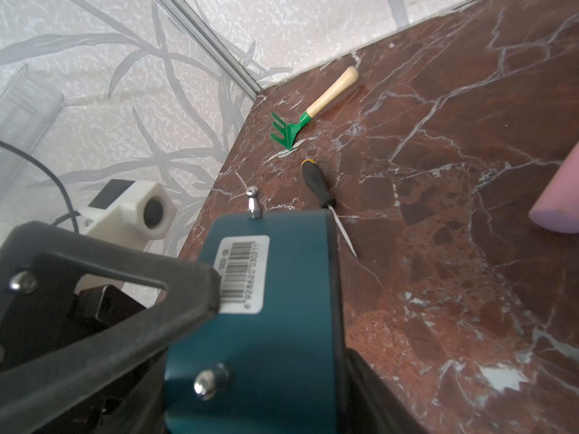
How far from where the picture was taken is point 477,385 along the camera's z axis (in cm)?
18.3

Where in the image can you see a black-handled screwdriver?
[327, 205]

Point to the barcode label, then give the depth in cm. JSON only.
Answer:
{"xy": [242, 274], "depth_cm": 8.3}

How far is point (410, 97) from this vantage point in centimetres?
32.3

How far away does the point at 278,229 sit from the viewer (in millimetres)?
93

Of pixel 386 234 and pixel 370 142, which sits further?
pixel 370 142

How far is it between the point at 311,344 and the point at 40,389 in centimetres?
7.1

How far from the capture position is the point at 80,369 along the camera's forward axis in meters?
0.06

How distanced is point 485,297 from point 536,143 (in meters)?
0.12

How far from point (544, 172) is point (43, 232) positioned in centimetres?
31.5

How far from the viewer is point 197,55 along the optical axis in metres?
0.58

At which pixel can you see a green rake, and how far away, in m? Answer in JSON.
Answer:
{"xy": [320, 101], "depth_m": 0.408}

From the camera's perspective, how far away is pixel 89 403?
94 mm

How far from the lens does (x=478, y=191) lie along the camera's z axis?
23.4 centimetres

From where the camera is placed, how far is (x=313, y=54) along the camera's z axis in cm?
52.3

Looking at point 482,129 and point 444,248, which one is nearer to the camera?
point 444,248

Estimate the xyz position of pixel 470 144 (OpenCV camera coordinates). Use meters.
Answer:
(0.168, -0.063, 0.255)

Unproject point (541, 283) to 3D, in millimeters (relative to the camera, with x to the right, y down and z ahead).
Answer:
(167, 42, 187)

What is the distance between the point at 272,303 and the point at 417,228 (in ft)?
0.71

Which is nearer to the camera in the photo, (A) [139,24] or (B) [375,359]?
(B) [375,359]
